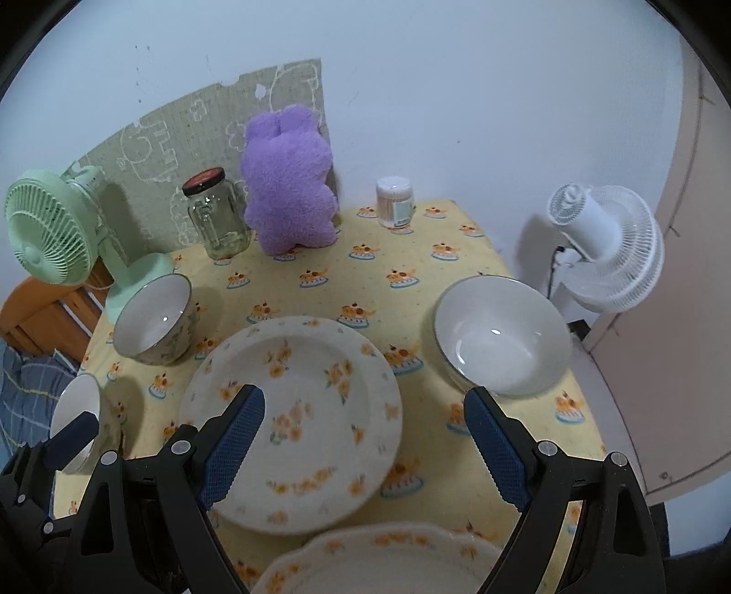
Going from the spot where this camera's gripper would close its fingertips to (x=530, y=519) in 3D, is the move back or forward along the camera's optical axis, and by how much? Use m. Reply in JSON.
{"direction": "back", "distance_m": 0.085}

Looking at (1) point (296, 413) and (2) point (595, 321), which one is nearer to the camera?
(1) point (296, 413)

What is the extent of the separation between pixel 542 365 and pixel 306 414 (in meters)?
0.23

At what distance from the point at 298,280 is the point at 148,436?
28.7 cm

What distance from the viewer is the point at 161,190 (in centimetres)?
38.8

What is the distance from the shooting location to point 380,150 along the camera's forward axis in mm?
429

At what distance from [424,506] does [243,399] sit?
0.18 metres

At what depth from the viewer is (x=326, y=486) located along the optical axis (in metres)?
0.18

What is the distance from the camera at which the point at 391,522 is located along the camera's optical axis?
183 mm

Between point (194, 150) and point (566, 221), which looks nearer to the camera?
point (194, 150)

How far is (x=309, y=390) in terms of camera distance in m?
0.27

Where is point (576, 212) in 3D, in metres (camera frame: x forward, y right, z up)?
(0.365, 0.373, 0.177)

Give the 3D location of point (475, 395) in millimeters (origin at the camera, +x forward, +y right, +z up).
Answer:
(101, 44, -32)

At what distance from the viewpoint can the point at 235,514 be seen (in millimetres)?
163

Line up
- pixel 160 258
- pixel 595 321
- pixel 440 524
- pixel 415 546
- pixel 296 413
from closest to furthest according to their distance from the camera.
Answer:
1. pixel 415 546
2. pixel 440 524
3. pixel 296 413
4. pixel 160 258
5. pixel 595 321

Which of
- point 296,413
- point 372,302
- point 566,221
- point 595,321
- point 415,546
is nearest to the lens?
point 415,546

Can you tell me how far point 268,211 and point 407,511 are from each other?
396 millimetres

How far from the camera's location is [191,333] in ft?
0.94

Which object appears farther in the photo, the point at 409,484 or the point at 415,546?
the point at 409,484

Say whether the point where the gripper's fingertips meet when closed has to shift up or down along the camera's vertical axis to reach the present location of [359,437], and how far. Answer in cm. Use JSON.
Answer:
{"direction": "down", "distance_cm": 6.5}

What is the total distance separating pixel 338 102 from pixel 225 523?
0.56m

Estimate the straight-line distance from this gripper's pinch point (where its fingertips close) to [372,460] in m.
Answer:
0.10

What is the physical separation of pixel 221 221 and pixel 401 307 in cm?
30.0

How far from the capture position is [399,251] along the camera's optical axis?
40.0 cm

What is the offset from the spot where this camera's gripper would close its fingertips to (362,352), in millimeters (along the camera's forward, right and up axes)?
(129, -2, 1)

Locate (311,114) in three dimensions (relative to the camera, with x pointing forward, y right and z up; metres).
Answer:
(0.341, -0.077, 0.298)

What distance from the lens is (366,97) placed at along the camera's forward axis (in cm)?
35.3
